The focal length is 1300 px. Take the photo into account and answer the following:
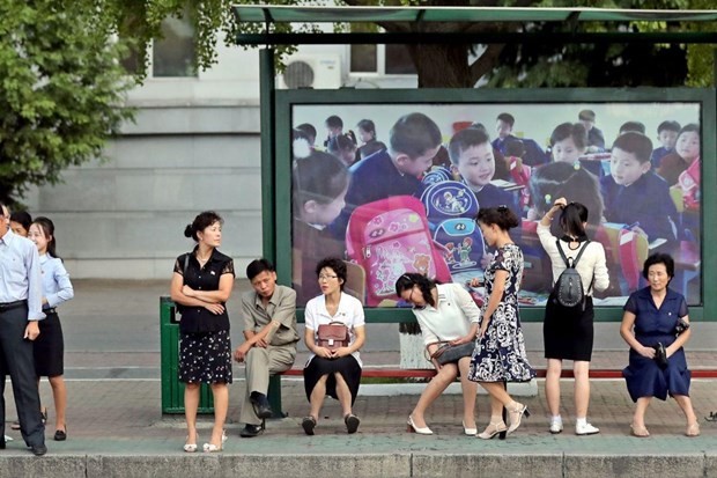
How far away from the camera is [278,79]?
24172mm

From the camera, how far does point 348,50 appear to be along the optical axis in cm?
2402

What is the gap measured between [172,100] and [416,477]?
1590cm

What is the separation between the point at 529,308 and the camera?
33.0ft

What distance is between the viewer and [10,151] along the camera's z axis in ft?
66.1

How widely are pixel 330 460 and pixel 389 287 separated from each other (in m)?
2.00

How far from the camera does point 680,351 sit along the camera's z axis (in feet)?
30.5

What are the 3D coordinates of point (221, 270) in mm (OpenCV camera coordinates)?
(-939, 214, 8906)

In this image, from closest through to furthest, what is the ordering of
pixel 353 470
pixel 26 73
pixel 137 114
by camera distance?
pixel 353 470, pixel 26 73, pixel 137 114

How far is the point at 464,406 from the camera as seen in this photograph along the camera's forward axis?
979cm

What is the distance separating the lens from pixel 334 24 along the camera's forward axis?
14.3 meters

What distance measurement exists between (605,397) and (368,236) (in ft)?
8.50

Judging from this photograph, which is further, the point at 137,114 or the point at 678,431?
the point at 137,114

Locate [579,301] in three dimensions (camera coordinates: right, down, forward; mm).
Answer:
(1563, 441, 9172)

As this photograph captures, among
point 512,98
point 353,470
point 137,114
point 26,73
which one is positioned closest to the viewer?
point 353,470

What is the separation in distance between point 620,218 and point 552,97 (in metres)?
1.10

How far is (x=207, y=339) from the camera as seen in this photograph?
888 centimetres

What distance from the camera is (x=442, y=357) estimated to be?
9.41 meters

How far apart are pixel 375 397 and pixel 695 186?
318cm

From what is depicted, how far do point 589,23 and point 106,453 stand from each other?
7.95 metres

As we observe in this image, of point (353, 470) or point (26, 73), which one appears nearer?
point (353, 470)

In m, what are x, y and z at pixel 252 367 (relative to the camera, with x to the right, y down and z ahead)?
(-0.76, 0.92, 9.33)

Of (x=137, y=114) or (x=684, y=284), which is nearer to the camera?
(x=684, y=284)
